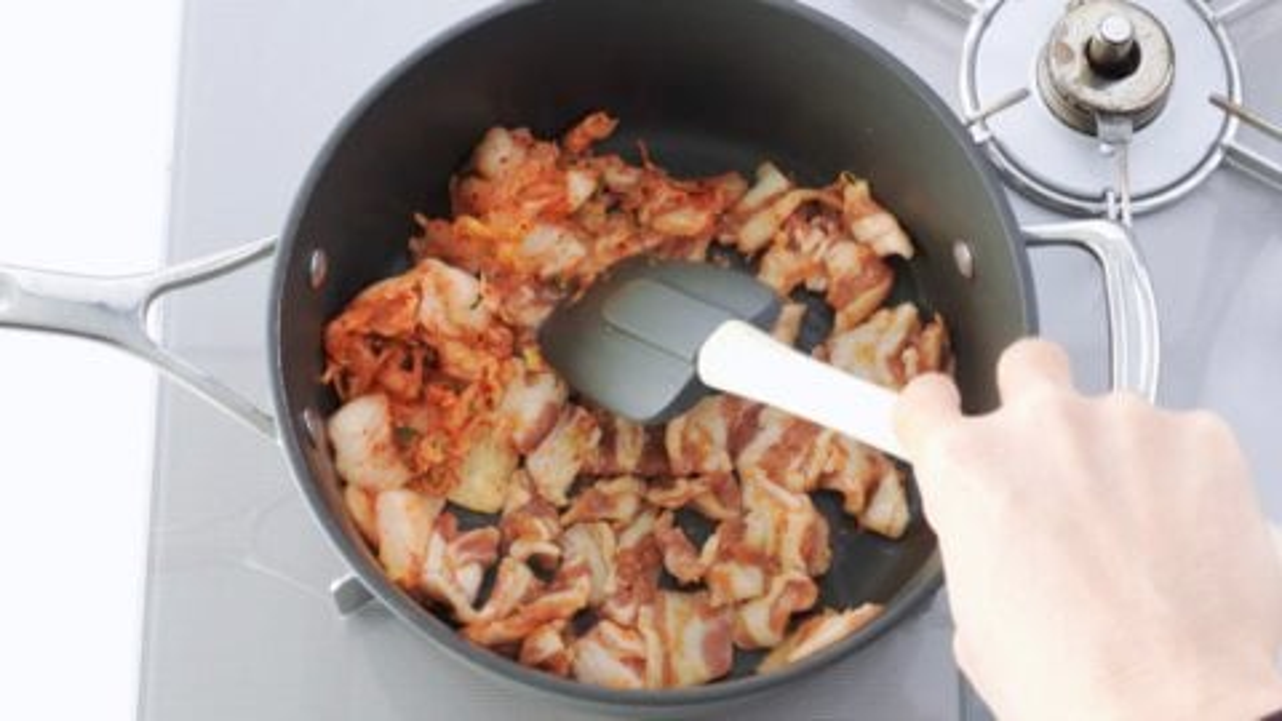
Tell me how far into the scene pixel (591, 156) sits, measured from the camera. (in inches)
35.7 inches
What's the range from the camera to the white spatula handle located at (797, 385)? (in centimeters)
73.8 centimeters
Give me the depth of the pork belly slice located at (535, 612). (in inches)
32.5 inches
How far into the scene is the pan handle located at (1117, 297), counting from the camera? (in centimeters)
78.5 centimeters
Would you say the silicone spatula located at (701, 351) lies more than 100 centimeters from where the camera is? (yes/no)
No
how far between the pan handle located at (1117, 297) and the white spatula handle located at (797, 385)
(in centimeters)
11.9 centimeters
